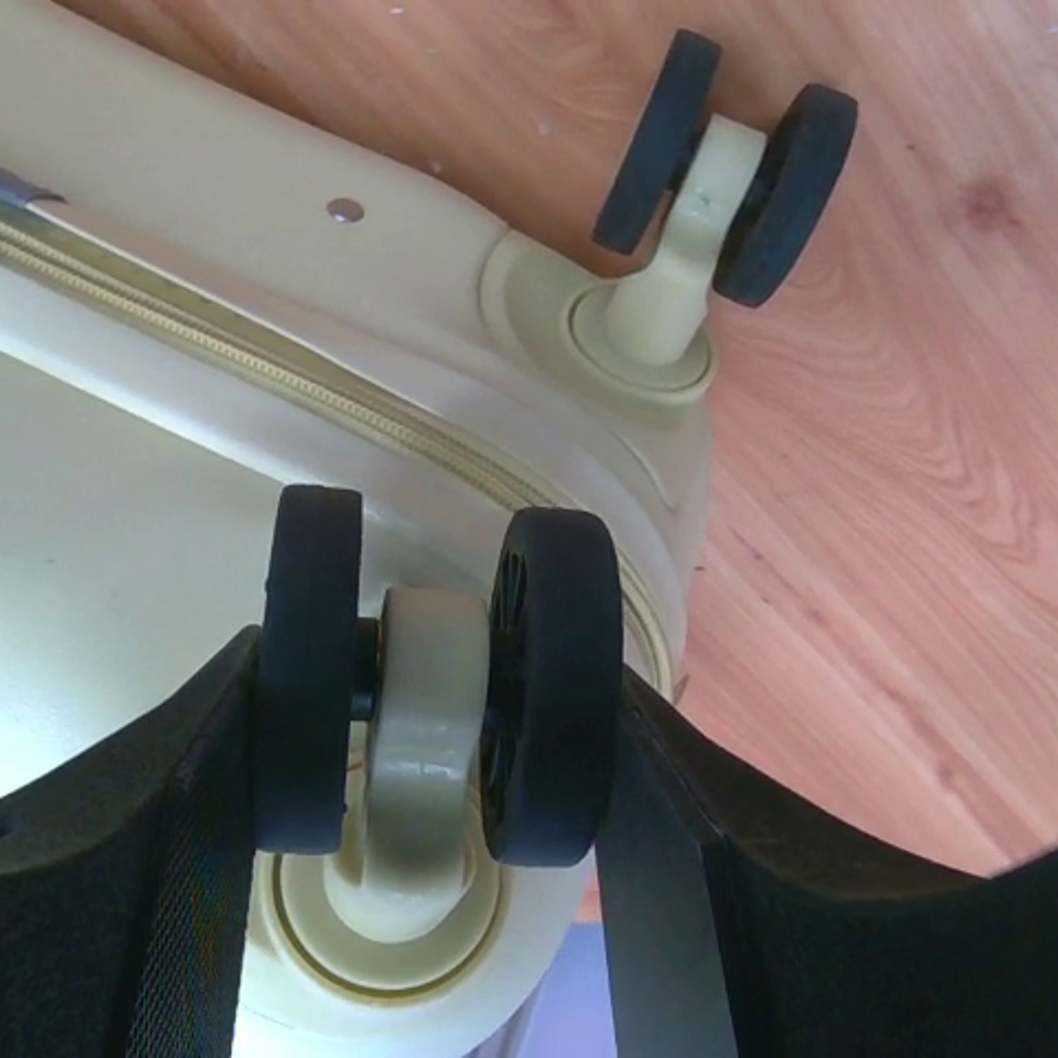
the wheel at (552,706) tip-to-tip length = 0.047 m
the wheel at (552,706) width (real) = 0.018 m
